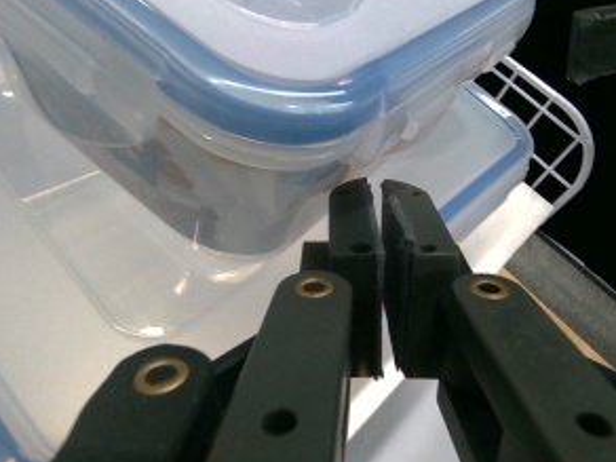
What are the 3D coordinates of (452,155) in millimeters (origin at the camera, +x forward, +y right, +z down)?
(171, 55, -29)

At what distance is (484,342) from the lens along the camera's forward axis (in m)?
0.062

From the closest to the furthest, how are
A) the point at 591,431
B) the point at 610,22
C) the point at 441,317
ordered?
the point at 591,431, the point at 441,317, the point at 610,22

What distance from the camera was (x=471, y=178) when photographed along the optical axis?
0.532ft

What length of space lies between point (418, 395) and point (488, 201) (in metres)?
0.278

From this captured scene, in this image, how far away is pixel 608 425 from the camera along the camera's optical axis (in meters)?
0.048

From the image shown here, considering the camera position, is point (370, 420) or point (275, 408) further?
point (370, 420)

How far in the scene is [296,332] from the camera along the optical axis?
0.215ft

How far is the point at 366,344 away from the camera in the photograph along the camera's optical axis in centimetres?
8.6

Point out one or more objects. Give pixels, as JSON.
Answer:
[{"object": "large lid", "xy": [24, 252]}, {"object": "small container", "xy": [245, 72]}]

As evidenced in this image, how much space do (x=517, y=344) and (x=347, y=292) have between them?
0.088 feet

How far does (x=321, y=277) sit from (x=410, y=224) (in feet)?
0.080

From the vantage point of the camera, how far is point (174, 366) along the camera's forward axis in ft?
0.206

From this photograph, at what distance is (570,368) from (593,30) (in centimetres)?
14.9

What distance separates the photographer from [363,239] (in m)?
0.089

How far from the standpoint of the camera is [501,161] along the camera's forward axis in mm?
169

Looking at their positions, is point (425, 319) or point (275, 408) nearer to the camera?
point (275, 408)

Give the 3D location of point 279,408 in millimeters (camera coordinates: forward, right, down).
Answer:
(53, -3, 20)
